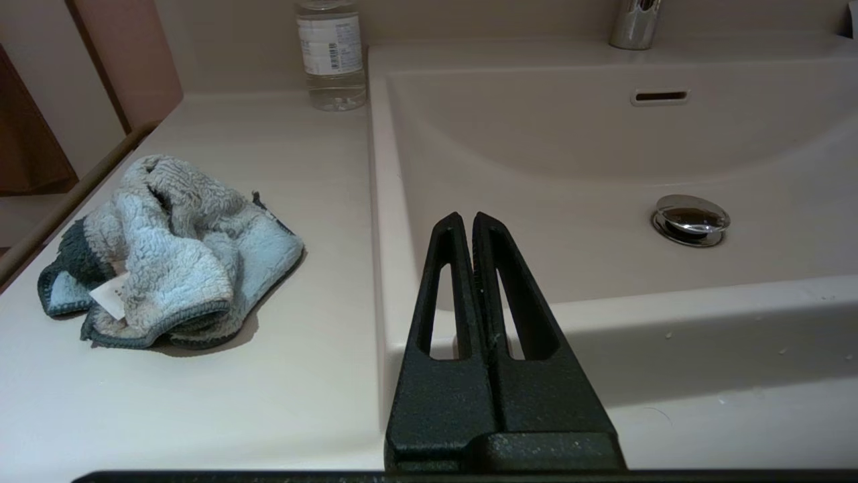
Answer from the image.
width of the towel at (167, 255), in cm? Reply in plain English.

The real width of the towel at (167, 255) is roughly 11.2 cm.

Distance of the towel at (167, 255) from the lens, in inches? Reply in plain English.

Looking through the camera, the towel at (167, 255) is about 8.2 in away.

